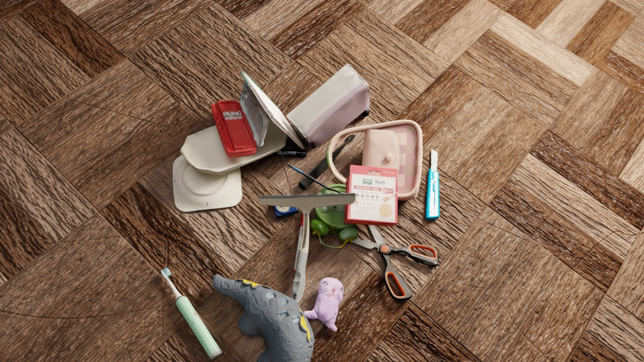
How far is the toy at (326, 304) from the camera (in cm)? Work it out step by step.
Opposite edges: (334, 277), (312, 319)
Actual size across the view ≈ 10.1 cm
Size in the image = sqrt((334 - 312)^2 + (319 - 277)^2) = 47 px
Focal length ≈ 460 px
Distance from the camera = focal length * actual size / size in the image = 460 * 10.1 / 47 = 98.9 cm
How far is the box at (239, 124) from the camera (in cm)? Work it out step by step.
Opposite edges: (245, 81), (245, 156)
Actual size across the view ≈ 18.0 cm
Size in the image = 156 - 81 = 75 px
Distance from the camera = focal length * actual size / size in the image = 460 * 18.0 / 75 = 110.4 cm
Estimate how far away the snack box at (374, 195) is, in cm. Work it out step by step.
Opposite edges: (371, 166), (371, 225)
Actual size across the view ≈ 13.2 cm
Size in the image = 225 - 166 = 59 px
Distance from the camera = focal length * actual size / size in the image = 460 * 13.2 / 59 = 102.9 cm
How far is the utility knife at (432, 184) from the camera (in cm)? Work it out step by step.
Opposite edges: (435, 150), (431, 220)
Actual size across the view ≈ 17.8 cm
Size in the image = sqrt((435 - 431)^2 + (220 - 150)^2) = 70 px
Distance from the camera = focal length * actual size / size in the image = 460 * 17.8 / 70 = 117.0 cm
